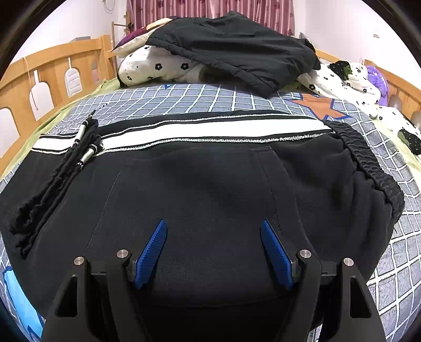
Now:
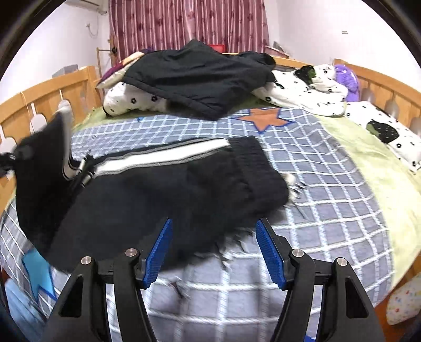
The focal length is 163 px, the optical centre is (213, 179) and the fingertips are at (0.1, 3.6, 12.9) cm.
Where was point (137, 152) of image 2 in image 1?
[179, 120]
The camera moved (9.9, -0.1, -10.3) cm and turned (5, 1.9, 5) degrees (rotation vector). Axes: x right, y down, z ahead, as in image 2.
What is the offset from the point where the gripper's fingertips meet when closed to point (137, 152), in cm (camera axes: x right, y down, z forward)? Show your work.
Match in image 1: (179, 120)
Lens distortion: too large to triangulate
Depth by eye ≈ 31.8 cm
Right of the camera ≈ -16.3 cm
Down from the camera ≈ -5.8 cm
Offset = (right, down, depth) - fingertips = (-16.3, -5.8, 31.8) - (0.1, 3.6, 12.9) = (-16.4, -9.4, 18.9) cm
Would the fingertips close on that exact spot? no
